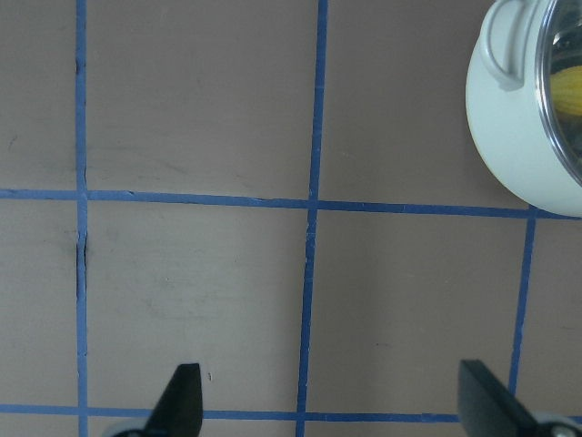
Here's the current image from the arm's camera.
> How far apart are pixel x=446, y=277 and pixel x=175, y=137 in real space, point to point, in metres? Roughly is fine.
0.32
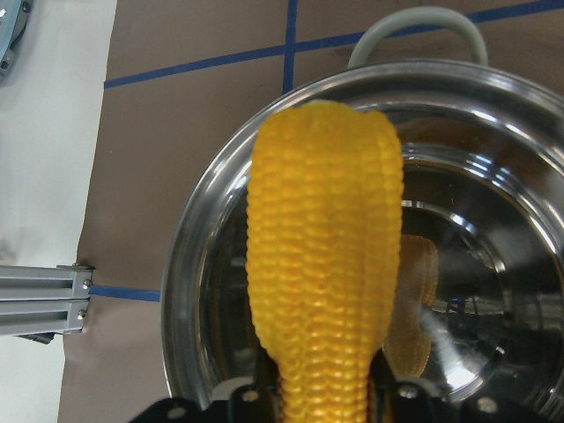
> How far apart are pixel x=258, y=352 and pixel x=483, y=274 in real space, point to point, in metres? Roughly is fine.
0.18
